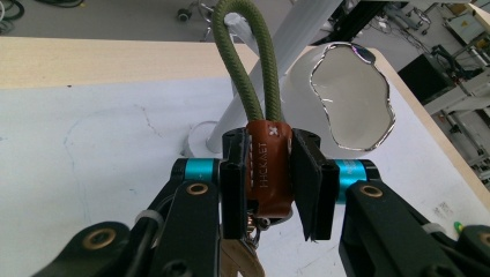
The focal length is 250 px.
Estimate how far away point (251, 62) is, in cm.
37.8
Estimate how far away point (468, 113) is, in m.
2.219
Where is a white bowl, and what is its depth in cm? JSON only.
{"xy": [335, 88], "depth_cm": 34.0}
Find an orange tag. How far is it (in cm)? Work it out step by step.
Pixel: (269, 189)
Opposite edges: (269, 121), (269, 217)
Span in pixels = 217 - 121 = 96 px
Physical span ≈ 3.6 cm
Distance = focal length · physical span / span in pixels = 250 · 3.6 / 96 = 9.4 cm
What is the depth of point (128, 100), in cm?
25.5
